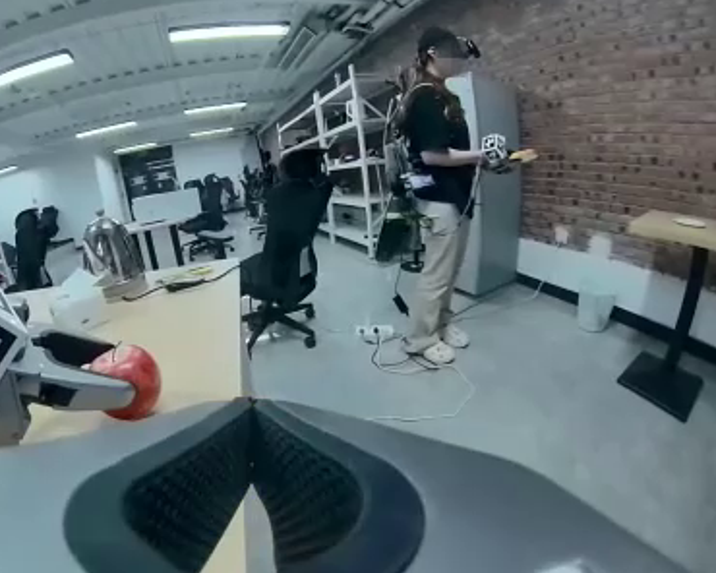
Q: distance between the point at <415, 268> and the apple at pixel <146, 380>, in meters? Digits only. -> 2.72
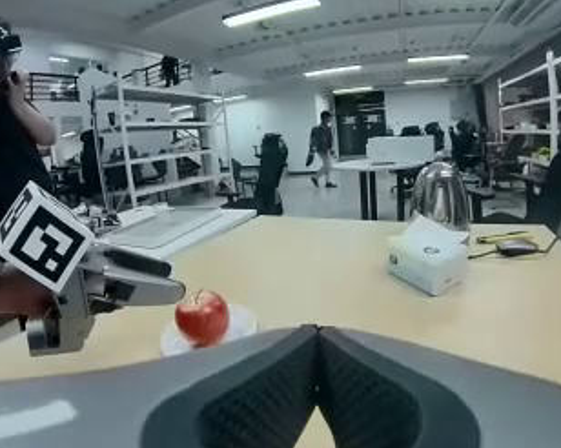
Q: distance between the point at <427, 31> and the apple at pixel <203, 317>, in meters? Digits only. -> 5.24
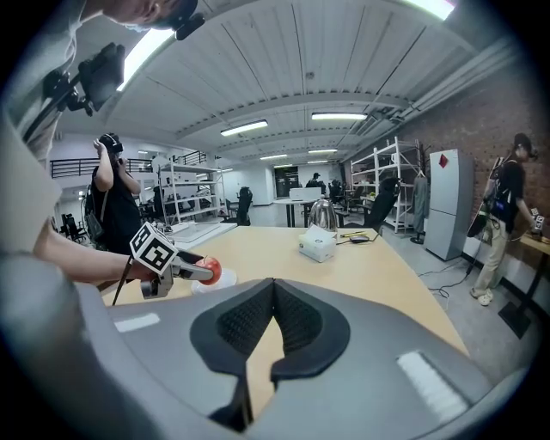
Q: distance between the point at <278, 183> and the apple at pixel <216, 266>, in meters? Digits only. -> 5.06
